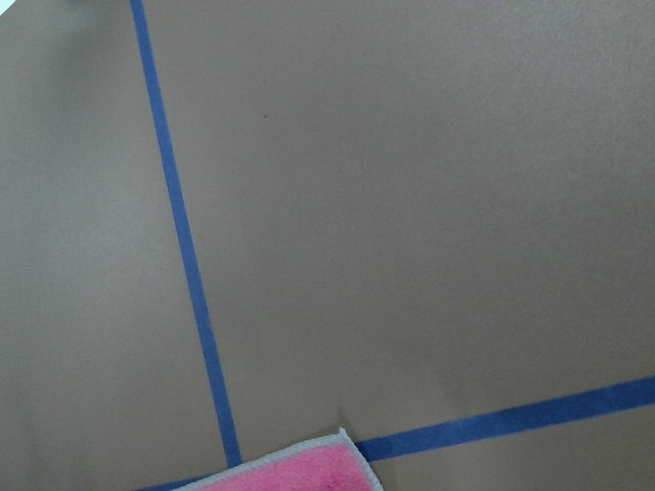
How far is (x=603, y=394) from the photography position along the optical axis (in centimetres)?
19.0

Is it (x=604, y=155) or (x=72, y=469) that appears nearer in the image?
(x=604, y=155)

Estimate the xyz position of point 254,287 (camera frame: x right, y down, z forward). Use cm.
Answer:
(-4.1, 2.5, 26.7)

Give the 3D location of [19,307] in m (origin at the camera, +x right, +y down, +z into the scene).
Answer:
(-0.231, 0.048, 0.353)

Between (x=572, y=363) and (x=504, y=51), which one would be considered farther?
(x=504, y=51)

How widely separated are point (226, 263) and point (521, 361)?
16.5cm

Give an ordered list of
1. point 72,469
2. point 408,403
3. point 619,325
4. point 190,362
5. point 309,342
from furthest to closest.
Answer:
point 72,469 > point 190,362 > point 309,342 > point 408,403 > point 619,325

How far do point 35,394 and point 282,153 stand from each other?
0.821 feet

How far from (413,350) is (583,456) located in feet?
0.262

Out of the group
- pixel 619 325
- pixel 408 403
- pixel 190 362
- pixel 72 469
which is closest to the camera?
pixel 619 325

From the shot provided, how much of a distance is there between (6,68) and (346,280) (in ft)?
1.188

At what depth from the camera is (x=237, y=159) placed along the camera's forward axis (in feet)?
0.927

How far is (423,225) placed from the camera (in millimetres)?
230

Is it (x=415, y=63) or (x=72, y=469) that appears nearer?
(x=415, y=63)

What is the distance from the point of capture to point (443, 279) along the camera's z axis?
0.223 meters

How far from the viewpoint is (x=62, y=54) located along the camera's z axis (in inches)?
14.42

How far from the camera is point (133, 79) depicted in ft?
1.079

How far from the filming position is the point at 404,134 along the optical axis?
239mm

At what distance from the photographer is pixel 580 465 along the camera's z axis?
0.191m

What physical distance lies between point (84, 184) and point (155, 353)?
0.137 metres

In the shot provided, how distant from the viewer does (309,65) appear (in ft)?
0.881

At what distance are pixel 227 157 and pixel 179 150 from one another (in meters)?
0.039

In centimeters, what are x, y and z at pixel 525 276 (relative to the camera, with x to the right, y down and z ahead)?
(8.7, 1.5, 20.8)
